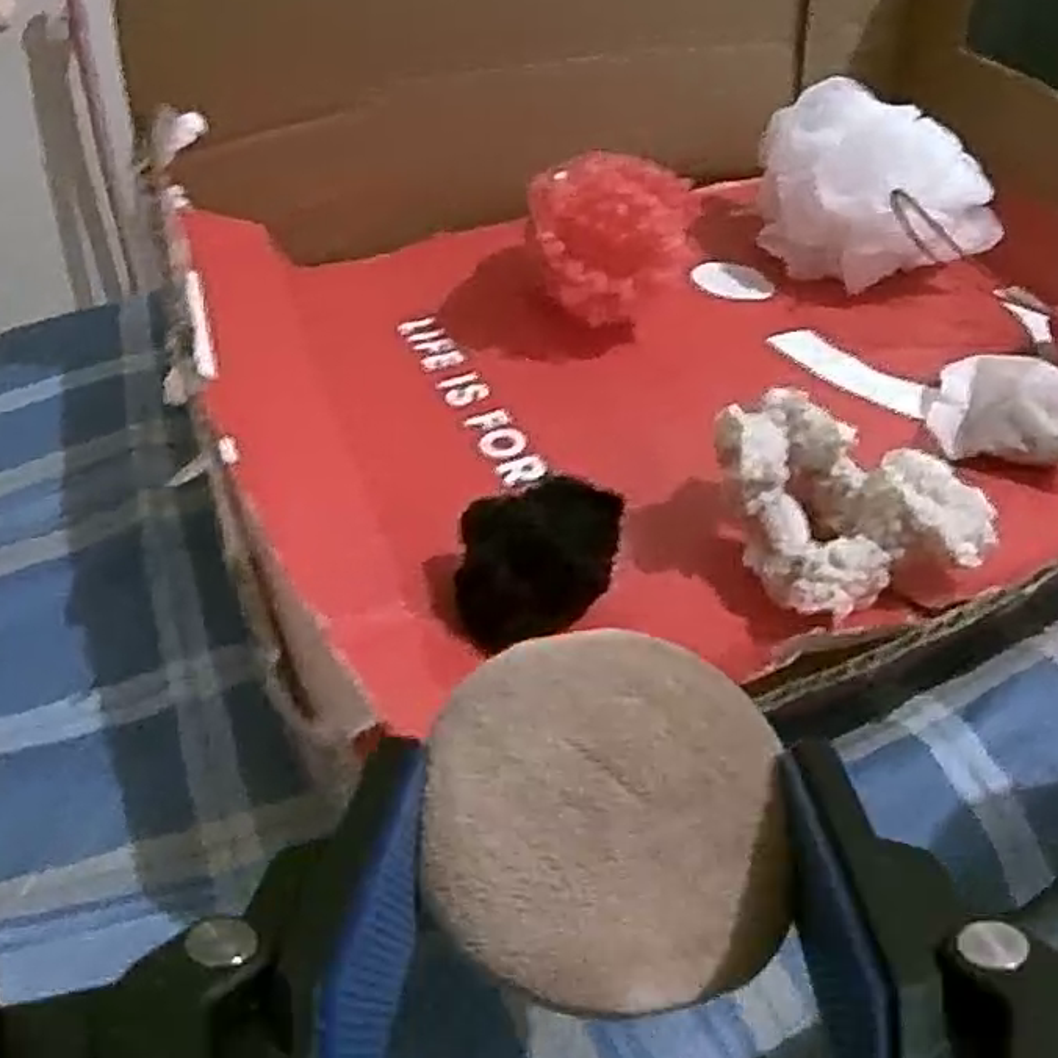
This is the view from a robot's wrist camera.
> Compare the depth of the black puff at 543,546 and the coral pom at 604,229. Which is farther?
Farther: the coral pom
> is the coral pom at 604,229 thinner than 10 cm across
yes
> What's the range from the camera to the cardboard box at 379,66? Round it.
32 cm, roughly.
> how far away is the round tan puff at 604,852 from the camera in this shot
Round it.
Estimated at 10 cm.
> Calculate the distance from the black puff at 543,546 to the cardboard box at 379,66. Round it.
About 21 cm.
